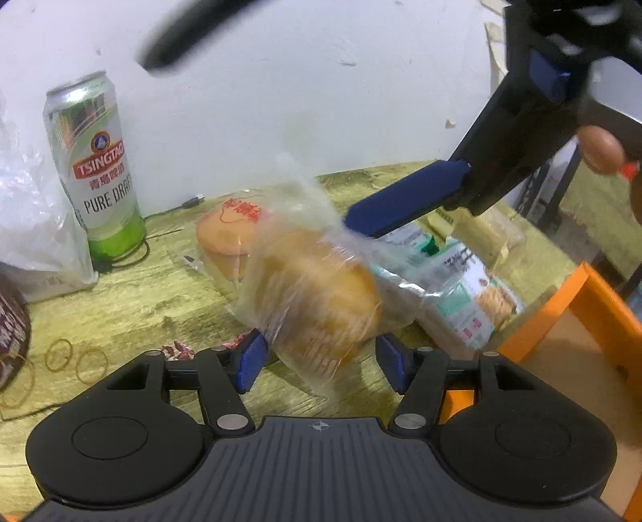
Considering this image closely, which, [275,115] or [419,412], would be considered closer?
[419,412]

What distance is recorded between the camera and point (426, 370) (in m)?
0.086

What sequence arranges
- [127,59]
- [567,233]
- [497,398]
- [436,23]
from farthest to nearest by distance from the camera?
[567,233] → [436,23] → [127,59] → [497,398]

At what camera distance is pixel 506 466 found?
40 mm

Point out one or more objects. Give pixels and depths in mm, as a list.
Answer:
- green-and-white can (94, 169): 169 mm

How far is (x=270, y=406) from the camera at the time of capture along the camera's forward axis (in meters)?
0.166

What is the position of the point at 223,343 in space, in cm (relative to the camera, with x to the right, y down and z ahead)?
(-6.7, 5.4, 19.3)

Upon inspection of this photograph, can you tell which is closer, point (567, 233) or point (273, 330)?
point (273, 330)

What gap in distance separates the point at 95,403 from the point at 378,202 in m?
0.125

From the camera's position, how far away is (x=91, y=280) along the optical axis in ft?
0.675

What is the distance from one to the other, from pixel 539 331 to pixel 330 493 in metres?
0.186

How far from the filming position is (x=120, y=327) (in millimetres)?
187

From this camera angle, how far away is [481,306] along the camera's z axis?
19.8 centimetres

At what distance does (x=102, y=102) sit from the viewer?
0.151 metres

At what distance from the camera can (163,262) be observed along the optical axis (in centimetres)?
24.0

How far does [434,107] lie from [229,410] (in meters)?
0.456

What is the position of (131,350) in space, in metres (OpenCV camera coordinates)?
(-0.135, 0.062, 0.176)

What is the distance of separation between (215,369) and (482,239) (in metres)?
0.253
